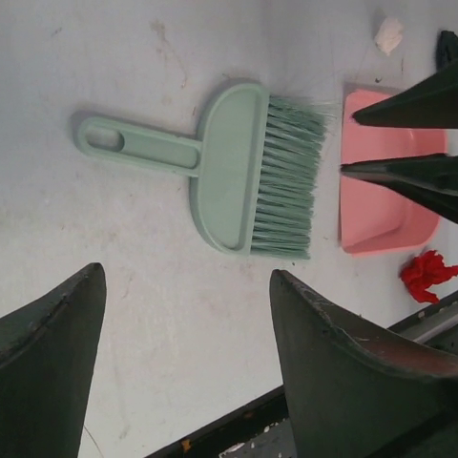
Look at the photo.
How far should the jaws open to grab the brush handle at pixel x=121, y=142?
My estimate is 23 mm.
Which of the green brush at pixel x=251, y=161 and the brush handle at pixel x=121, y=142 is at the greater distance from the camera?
It would be the green brush.
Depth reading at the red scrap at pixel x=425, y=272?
Looks like 442 mm.
